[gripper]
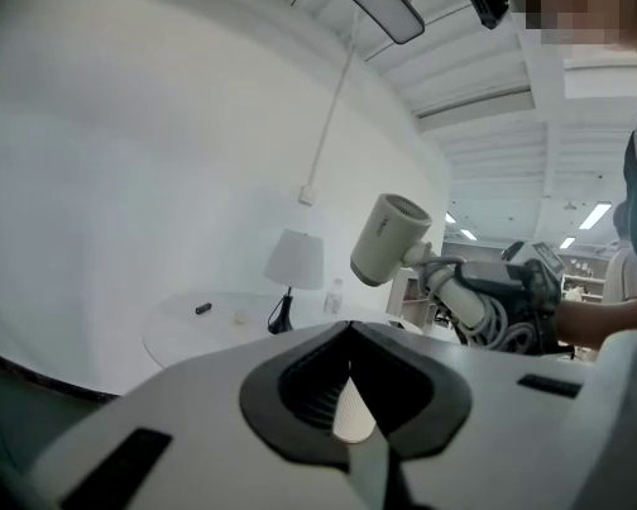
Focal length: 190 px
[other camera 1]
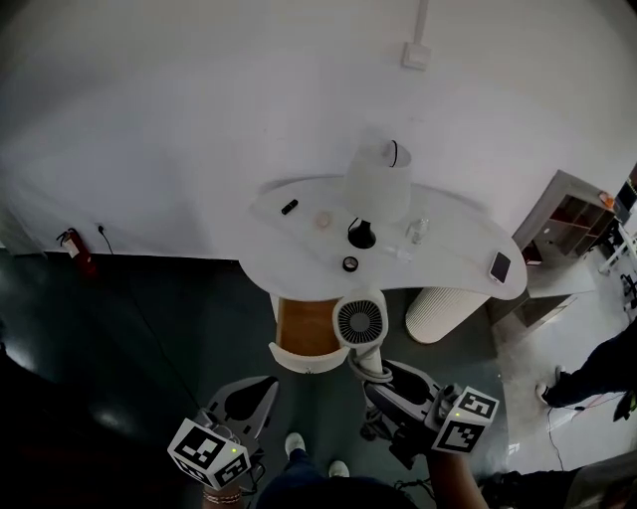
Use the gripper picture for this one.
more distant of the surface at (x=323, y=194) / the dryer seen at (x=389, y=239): surface at (x=323, y=194)
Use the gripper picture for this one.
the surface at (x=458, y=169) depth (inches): 87
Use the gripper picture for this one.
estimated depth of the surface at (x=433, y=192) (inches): 73
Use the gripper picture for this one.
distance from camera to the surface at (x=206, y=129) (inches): 29
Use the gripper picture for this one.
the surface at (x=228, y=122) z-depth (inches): 30
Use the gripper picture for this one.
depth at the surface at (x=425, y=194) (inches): 69
